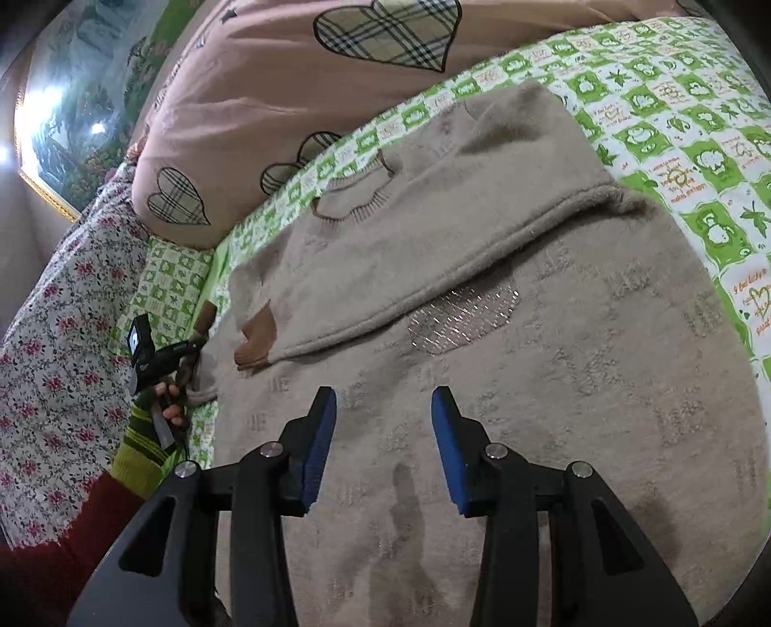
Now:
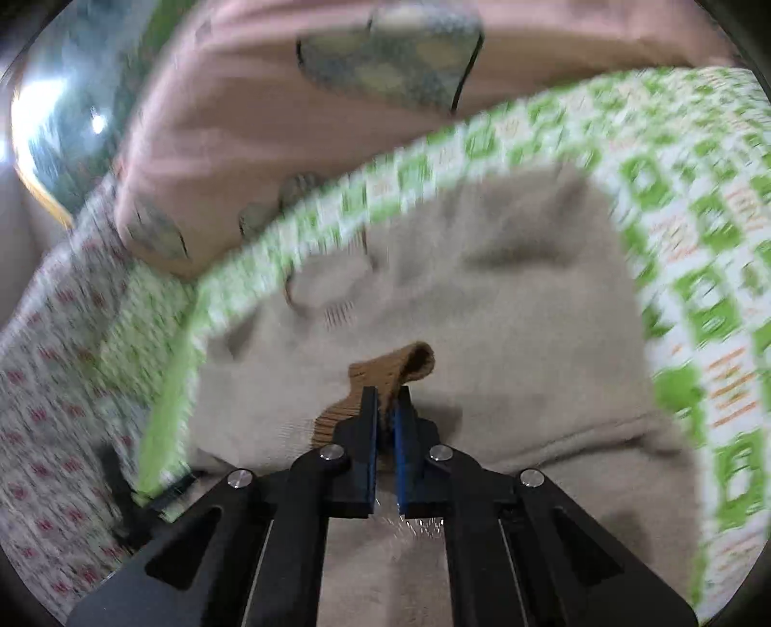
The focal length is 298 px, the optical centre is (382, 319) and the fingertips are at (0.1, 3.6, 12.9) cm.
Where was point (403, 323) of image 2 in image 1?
[421, 195]
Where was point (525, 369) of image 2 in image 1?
[515, 195]
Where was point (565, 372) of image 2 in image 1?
[543, 190]
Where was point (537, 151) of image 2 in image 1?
[509, 85]
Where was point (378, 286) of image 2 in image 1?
[396, 184]
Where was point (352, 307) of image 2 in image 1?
[375, 202]
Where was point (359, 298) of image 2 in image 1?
[380, 195]
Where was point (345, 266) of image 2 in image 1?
[366, 181]
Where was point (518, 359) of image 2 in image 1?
[508, 191]
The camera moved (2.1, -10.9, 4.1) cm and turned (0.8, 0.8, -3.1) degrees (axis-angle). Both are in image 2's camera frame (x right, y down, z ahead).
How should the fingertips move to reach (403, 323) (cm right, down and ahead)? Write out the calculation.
Match in image 1: (421, 195)
Lens distortion: too large to triangulate
Depth by eye ~ 21.8 cm
Right of the camera = (x - centre x) * depth / focal length = (403 - 382) * 21.8 / 298 = 1.5 cm
Down from the camera = (y - centre y) * depth / focal length = (323 - 319) * 21.8 / 298 = 0.3 cm
From the fingertips = (right, down, depth) - fingertips = (1.5, 0.3, 21.8) - (0.1, 3.6, 12.9) = (1.4, -3.3, 8.9) cm
Would the fingertips close on that exact spot? no
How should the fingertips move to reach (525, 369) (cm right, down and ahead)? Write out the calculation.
Match in image 1: (515, 195)
Lens distortion: too large to triangulate
Depth by eye ~ 14.5 cm
Right of the camera ~ 7.7 cm
Down from the camera ~ 2.7 cm
From the fingertips = (right, down, depth) - fingertips = (7.7, 2.7, 14.5) - (0.1, 3.6, 12.9) = (7.6, -0.9, 1.6) cm
Would the fingertips close on that exact spot? no
